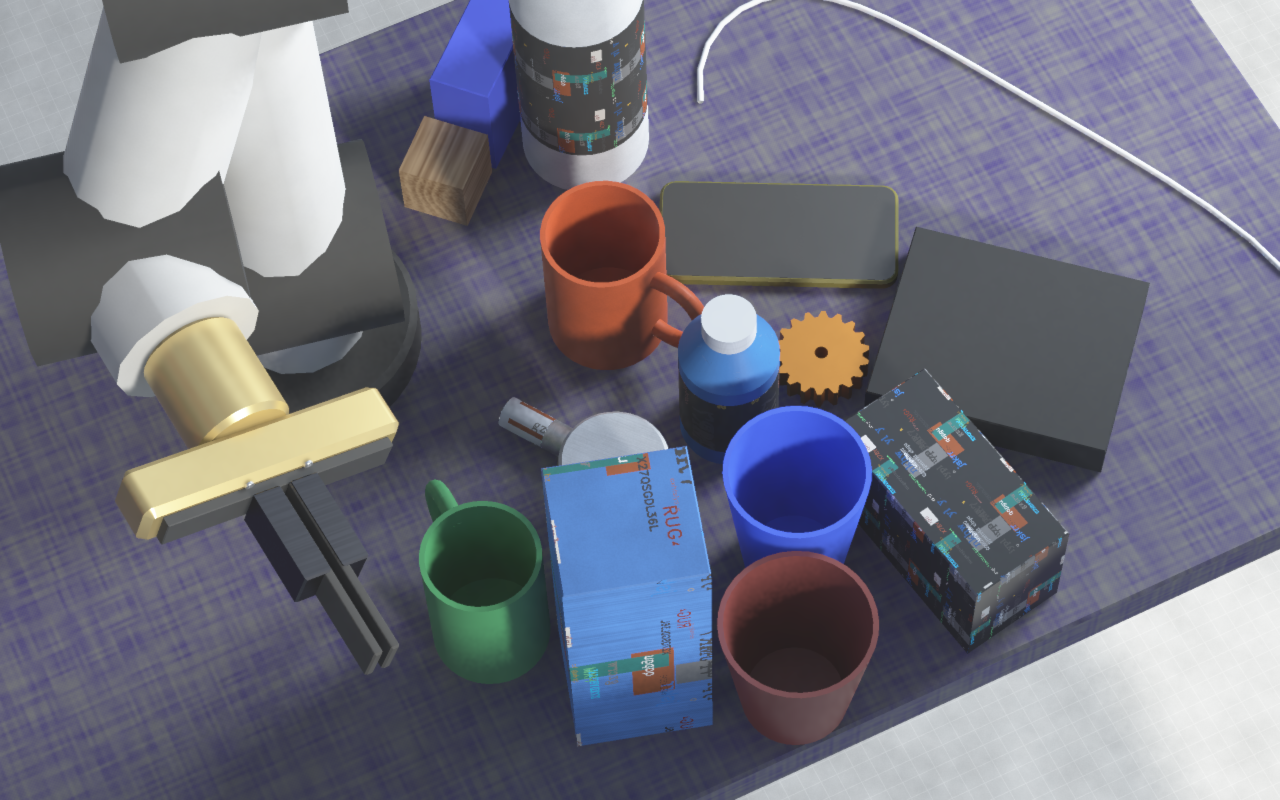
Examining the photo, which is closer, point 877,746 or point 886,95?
point 886,95

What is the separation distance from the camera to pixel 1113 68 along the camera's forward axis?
6.427 feet

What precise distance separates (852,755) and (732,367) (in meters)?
1.069

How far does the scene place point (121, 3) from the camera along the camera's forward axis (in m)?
1.516

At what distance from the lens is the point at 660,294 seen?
6.004 feet

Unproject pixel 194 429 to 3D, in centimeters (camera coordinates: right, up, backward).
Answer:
(-21.9, -1.5, -159.0)

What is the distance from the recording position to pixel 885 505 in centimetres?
175.6

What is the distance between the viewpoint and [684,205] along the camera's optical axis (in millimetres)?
1909

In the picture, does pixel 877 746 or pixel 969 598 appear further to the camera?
pixel 877 746

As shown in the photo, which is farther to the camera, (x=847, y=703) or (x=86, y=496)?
(x=86, y=496)

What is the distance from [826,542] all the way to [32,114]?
62.55 inches

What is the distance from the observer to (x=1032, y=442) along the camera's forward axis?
5.970 feet

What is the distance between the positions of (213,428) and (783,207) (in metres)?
0.455

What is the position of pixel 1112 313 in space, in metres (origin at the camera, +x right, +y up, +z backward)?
(0.270, 0.049, -1.847)

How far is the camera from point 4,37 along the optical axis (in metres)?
3.146

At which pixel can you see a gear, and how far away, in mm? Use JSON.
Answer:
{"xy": [822, 358], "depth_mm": 1850}

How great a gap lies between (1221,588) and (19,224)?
1502 mm

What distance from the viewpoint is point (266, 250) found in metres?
1.720
